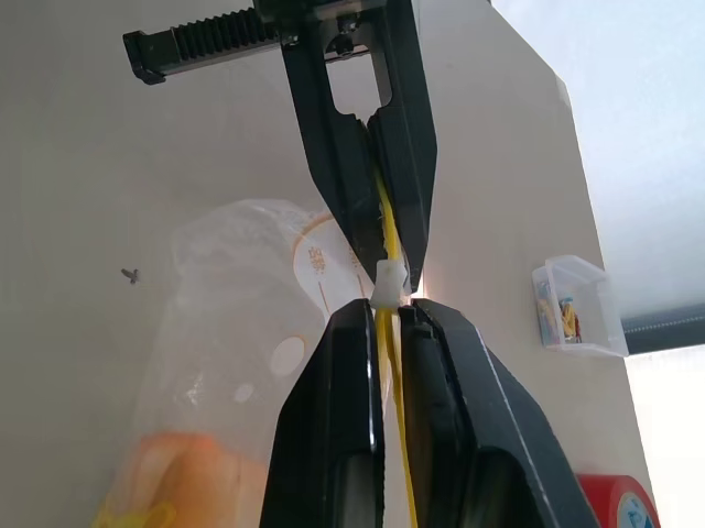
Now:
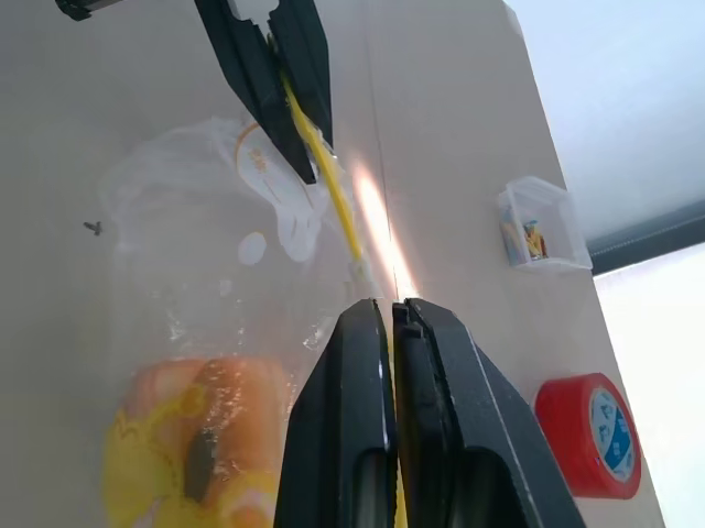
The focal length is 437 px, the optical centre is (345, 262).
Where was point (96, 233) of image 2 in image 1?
[132, 281]
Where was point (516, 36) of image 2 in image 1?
[563, 108]
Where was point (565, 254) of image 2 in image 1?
[600, 340]
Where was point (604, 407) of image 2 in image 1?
[632, 514]
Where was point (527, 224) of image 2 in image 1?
[562, 302]
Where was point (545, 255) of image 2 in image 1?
[579, 337]
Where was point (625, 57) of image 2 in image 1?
[672, 139]
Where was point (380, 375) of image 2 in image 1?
on the gripper
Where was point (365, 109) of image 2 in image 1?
hidden
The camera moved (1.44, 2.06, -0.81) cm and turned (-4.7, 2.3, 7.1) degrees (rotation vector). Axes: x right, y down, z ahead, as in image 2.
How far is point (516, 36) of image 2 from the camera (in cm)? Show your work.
Same point in image 1: (563, 108)
Lens distortion: small
With the camera's turn undone = (563, 108) rotated by (4.7, -2.3, -7.1) degrees = (526, 44)
Shift in x = 526 - 516 = 10 px
Pixels from centre = 526 - 345 = 181 px
Depth = (focal length * move right - pixels from centre * move ahead) / shift = (437 * 1.44 - 181 * (-0.81)) / 10 = (629.28 - (-146.61)) / 10 = 775.89 / 10 = 77.6 cm
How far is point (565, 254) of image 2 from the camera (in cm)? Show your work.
Same point in image 1: (600, 340)
Lens distortion: small
With the camera's turn undone = (600, 340) rotated by (4.7, -2.3, -7.1) degrees = (580, 272)
Shift in y = 272 - 254 = 18 px
Pixels from centre = 272 - 262 = 10 px
Depth = (focal length * move down - pixels from centre * move ahead) / shift = (437 * 2.06 - 10 * (-0.81)) / 18 = (900.22 - (-8.1)) / 18 = 908.32 / 18 = 50.5 cm
